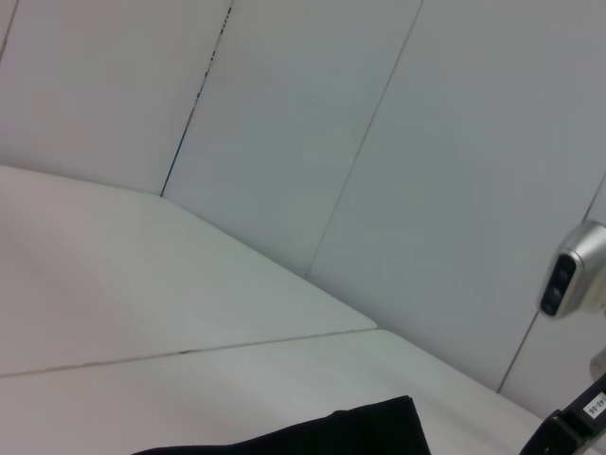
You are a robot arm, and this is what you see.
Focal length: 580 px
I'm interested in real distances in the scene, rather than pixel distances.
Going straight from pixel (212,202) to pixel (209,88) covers 22.9 cm.
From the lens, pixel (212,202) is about 114.7 cm away.
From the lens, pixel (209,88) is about 116.1 cm away.
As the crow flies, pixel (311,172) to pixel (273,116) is 14.1 cm.
